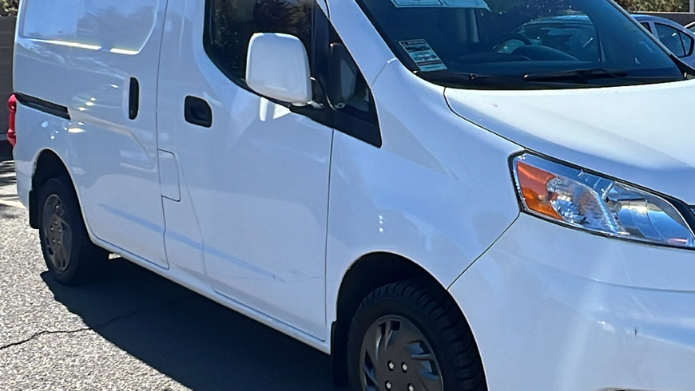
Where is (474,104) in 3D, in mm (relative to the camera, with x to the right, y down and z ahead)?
(418, -301, 3389)

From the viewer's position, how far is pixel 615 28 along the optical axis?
176 inches

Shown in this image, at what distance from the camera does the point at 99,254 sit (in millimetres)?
5973

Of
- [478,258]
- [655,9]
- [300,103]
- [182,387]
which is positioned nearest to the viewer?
[478,258]

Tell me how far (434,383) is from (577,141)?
36.5 inches

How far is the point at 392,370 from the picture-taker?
3.60 meters

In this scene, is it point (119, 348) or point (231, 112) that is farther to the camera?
point (119, 348)

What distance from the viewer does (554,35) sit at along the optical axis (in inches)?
166

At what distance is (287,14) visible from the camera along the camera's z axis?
4.13 metres

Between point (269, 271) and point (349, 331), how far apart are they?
0.51m

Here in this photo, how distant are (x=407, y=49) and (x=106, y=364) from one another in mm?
2175

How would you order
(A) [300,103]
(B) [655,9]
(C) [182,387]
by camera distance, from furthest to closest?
(B) [655,9] > (C) [182,387] > (A) [300,103]

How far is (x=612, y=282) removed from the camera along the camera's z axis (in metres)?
2.95

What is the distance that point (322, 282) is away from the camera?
383 cm

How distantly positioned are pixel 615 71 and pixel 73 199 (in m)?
3.14

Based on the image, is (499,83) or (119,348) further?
(119,348)

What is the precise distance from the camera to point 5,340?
5.27 m

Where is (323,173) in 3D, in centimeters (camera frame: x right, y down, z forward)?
(-8, -8, 376)

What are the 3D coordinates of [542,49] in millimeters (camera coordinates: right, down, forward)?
(778, -582, 4090)

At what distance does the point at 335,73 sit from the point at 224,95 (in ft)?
2.28

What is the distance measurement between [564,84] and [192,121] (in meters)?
1.63

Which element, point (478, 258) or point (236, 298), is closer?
point (478, 258)

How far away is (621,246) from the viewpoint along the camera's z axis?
2.98 metres
